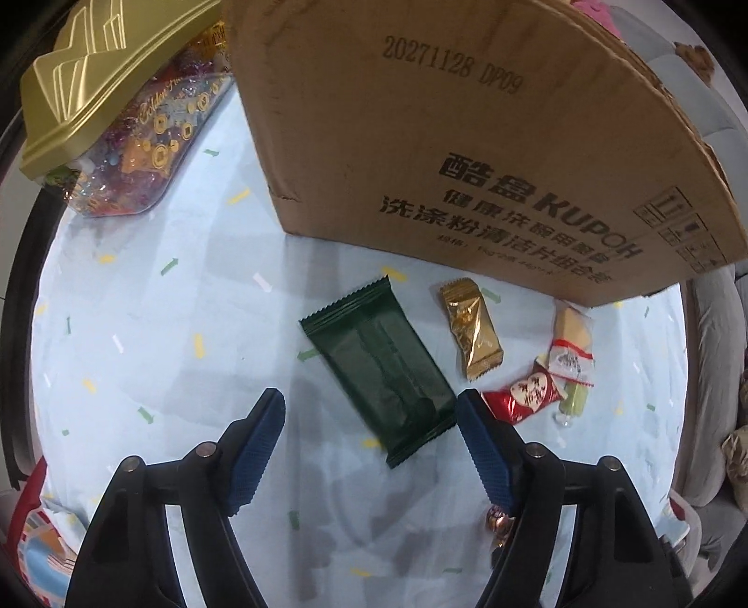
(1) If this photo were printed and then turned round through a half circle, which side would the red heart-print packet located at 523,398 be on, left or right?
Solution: left
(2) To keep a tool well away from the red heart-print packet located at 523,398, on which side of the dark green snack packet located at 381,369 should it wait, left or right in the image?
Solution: left
